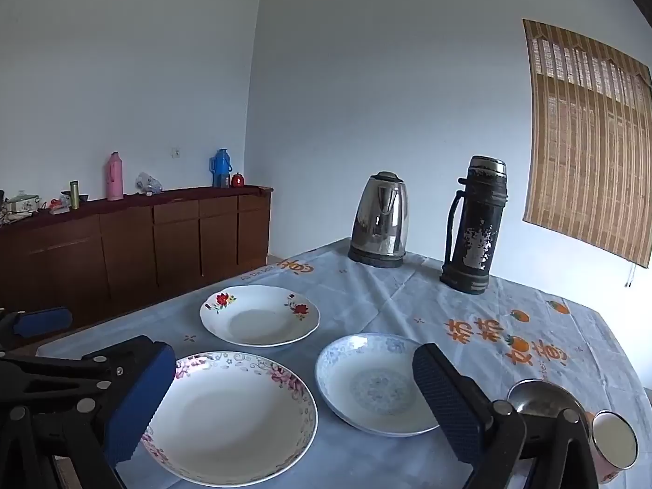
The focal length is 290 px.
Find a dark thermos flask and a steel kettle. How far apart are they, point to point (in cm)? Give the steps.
Dark thermos flask: pixel (475, 226), depth ≈ 56.7 cm
Steel kettle: pixel (379, 221), depth ≈ 72.4 cm
Difference across the image ≈ 19.8 cm
Depth difference = 72.4 - 56.7 = 15.7 cm
Straight-line distance = √(difference across the image² + depth difference²) = √(19.8² + 15.7²) = 25.3 cm
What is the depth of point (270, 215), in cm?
276.2
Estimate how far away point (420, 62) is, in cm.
152.8
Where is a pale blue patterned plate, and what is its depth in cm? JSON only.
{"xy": [377, 384], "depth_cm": 31.8}
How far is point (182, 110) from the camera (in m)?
2.133
